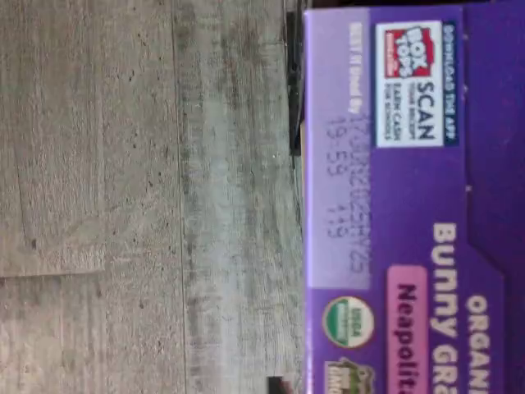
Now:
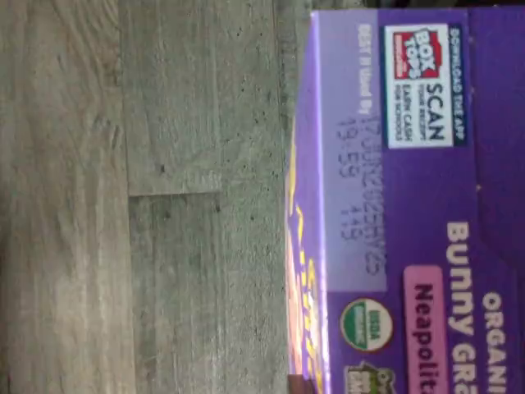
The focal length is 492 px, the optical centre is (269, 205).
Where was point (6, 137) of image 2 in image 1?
out of view
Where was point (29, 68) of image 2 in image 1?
out of view
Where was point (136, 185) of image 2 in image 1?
[3, 264]
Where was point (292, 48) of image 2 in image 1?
[196, 95]
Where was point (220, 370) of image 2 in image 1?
out of view
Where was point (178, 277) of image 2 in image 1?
[47, 380]
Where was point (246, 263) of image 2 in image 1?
[132, 363]
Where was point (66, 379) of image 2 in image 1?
out of view
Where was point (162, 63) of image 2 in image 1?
[38, 115]
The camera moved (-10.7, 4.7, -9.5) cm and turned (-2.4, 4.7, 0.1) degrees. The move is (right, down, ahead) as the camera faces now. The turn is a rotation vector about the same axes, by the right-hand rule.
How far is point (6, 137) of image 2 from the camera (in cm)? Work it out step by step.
Match in image 1: out of view, so can't triangulate
Depth ≈ 44.6 cm
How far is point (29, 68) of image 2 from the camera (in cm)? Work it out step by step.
Match in image 1: out of view, so can't triangulate
Depth ≈ 45.0 cm
